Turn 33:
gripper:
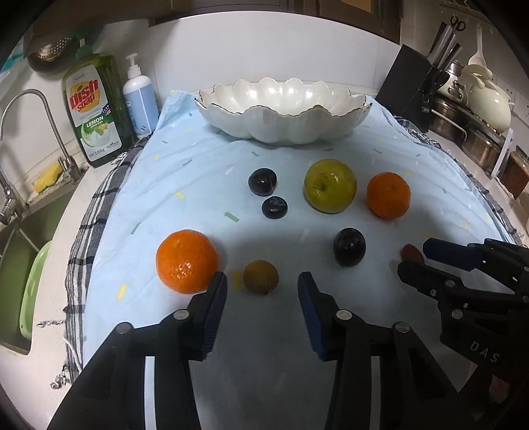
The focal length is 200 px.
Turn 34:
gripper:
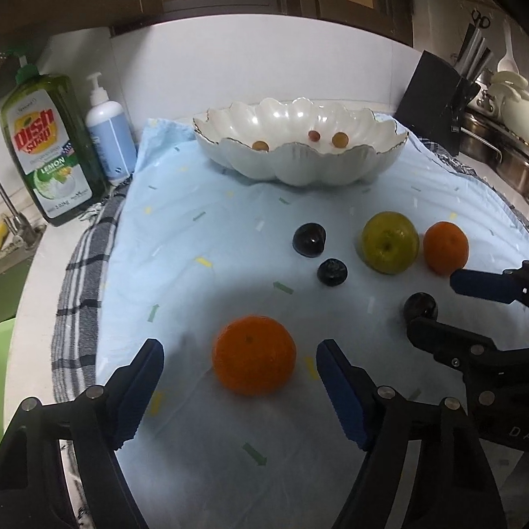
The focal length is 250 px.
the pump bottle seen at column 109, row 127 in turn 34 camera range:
26.4 cm.
